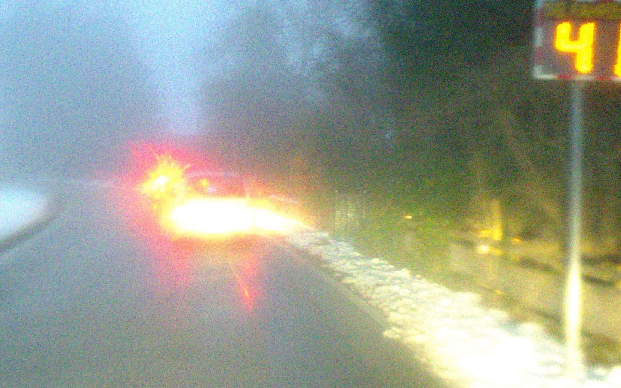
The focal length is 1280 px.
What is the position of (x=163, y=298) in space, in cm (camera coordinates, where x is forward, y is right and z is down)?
(1491, -172, 121)

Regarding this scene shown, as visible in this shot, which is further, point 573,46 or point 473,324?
point 473,324

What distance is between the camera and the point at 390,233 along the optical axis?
20.9 metres

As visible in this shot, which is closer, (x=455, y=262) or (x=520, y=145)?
(x=520, y=145)

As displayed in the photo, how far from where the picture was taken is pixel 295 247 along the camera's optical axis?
24.1 meters

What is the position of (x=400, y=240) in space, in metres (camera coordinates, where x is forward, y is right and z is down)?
(20.28, 1.43, 0.74)

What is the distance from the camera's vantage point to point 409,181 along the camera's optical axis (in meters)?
19.3

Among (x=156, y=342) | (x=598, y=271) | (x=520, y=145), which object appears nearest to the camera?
(x=598, y=271)

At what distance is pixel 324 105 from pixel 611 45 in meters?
20.5

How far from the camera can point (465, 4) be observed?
12.0 m

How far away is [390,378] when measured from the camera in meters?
9.62

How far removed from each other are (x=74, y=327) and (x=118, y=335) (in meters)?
1.00

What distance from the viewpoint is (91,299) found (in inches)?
582

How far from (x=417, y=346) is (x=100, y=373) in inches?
121

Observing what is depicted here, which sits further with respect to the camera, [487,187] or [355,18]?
[355,18]

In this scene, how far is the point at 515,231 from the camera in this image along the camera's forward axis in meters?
14.1

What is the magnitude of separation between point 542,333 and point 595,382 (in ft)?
7.65

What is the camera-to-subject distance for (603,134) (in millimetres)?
9192

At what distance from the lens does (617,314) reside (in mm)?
9335

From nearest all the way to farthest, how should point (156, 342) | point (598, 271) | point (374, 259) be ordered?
1. point (598, 271)
2. point (156, 342)
3. point (374, 259)

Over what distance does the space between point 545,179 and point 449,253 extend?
508 cm

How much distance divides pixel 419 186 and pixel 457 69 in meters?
6.16

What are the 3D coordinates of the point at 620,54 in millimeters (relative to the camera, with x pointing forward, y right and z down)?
(8315, 2011, -896)
